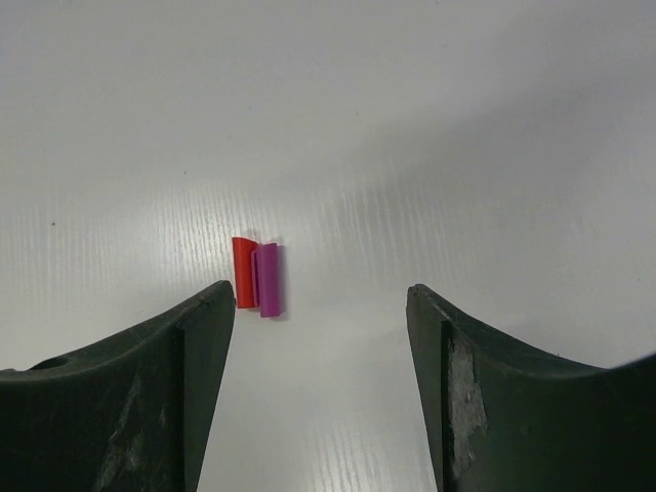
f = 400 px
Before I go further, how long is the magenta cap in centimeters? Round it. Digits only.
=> 4
